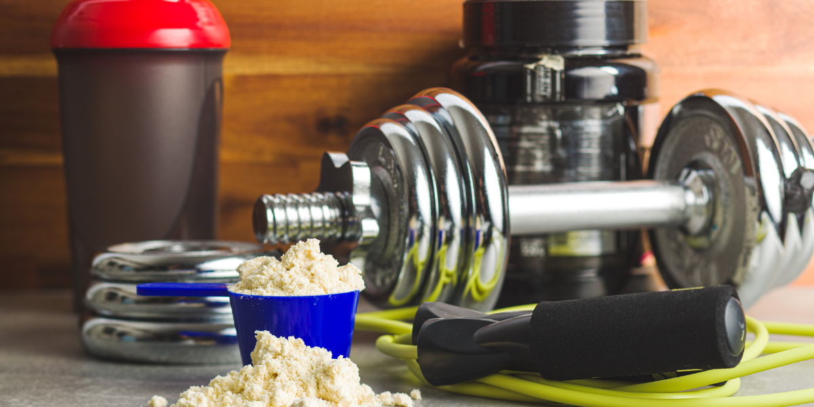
Give me the width of the dumbbell handle at (521, 207), please.
A. 26 millimetres
B. 13 millimetres
C. 7 millimetres
Answer: A
Give me the width of the black shaker body at (139, 146), please.
A. 93 millimetres
B. 62 millimetres
Answer: A
What's your best estimate of how long the chrome weight plate at (481, 195) is?
A. 113 millimetres
B. 164 millimetres
Answer: A
closer to camera: the blue protein scoop or the black shaker body at (139, 146)?
A. the black shaker body
B. the blue protein scoop
Answer: B
Give the true size of the black shaker body at (139, 146) along its longest axis.
A. 75 millimetres
B. 35 millimetres
C. 159 millimetres
Answer: C
